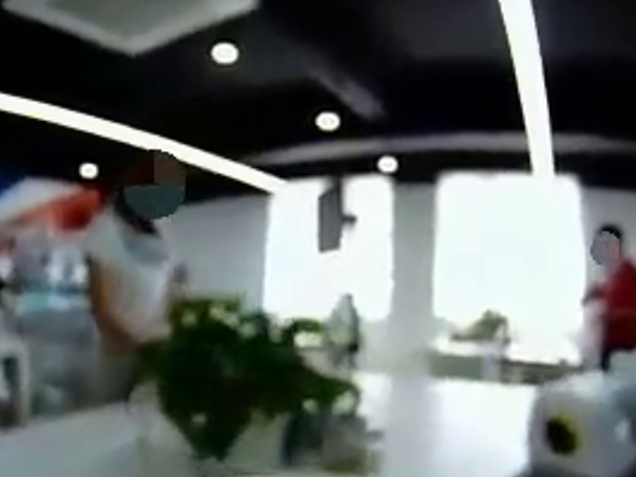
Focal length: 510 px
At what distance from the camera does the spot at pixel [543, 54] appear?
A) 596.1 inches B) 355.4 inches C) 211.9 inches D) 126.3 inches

D) 126.3 inches

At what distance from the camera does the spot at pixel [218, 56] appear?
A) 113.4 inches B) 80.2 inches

A) 113.4 inches

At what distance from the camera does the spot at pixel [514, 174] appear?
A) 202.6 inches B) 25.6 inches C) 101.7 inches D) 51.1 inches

A) 202.6 inches

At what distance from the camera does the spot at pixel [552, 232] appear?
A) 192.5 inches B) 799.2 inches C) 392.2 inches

A) 192.5 inches

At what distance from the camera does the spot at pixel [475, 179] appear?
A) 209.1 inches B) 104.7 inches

A) 209.1 inches

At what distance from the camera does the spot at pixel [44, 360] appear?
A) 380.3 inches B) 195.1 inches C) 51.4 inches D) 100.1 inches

D) 100.1 inches

